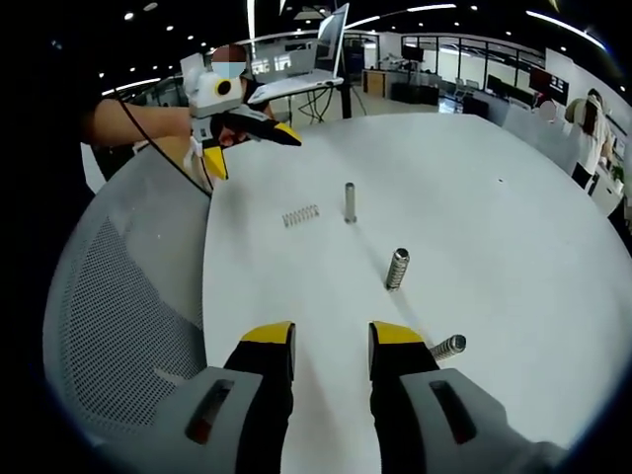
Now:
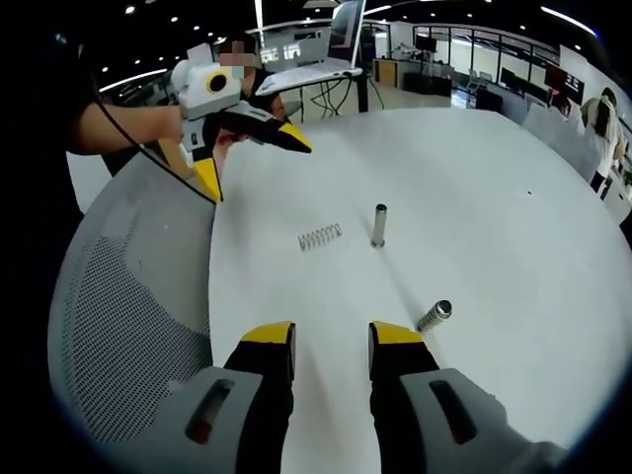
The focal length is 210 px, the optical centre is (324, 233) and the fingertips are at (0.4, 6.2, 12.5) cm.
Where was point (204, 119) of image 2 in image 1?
[211, 118]
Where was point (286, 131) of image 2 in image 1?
[281, 129]
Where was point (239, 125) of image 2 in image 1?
[240, 125]
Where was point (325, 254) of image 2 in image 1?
[306, 232]
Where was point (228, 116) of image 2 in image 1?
[231, 116]
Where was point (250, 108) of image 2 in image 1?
[249, 110]
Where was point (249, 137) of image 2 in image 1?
[248, 135]
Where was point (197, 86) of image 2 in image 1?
[206, 90]
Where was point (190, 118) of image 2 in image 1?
[199, 116]
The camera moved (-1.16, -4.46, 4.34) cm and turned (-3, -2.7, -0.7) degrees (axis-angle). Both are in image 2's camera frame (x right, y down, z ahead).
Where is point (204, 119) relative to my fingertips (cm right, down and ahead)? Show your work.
Same point in image 1: (211, 118)
Lens distortion: too large to triangulate
Depth ≈ 19.3 cm
Right of the camera ≈ -14.3 cm
Down from the camera ≈ -13.6 cm
Offset = (right, down, depth) - fingertips = (-14.3, -13.6, 19.3) - (0.4, 6.2, 12.5) = (-14.7, -19.8, 6.8) cm
Between the fingers? no
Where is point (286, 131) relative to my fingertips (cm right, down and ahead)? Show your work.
Same point in image 1: (281, 129)
Lens distortion: too large to triangulate
Depth ≈ 22.1 cm
Right of the camera ≈ -4.4 cm
Down from the camera ≈ -11.9 cm
Offset = (right, down, depth) - fingertips = (-4.4, -11.9, 22.1) - (0.4, 6.2, 12.5) = (-4.8, -18.1, 9.6) cm
Between the fingers? no
